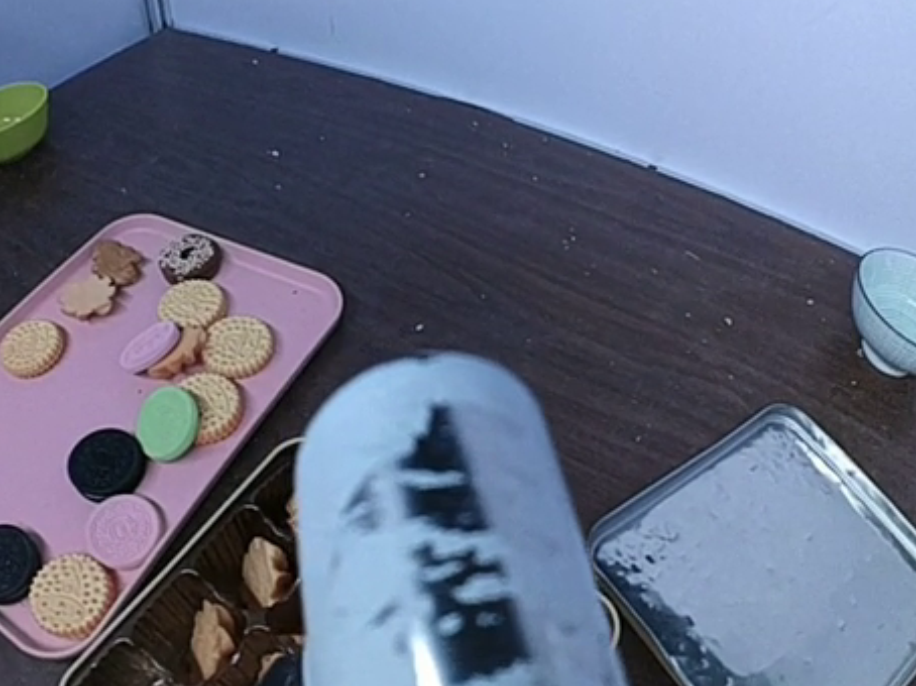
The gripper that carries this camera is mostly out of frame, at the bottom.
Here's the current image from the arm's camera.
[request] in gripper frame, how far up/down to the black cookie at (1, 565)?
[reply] Go 15.9 cm down.
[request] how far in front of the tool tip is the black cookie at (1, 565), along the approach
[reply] Around 16.3 cm forward.
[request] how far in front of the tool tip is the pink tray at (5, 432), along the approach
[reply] Around 25.3 cm forward.
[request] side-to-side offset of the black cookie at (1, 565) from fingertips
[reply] Approximately 23.2 cm to the left.
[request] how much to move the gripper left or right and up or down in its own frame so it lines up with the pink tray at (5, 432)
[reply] The gripper should go 27.2 cm to the left and 13.2 cm down.
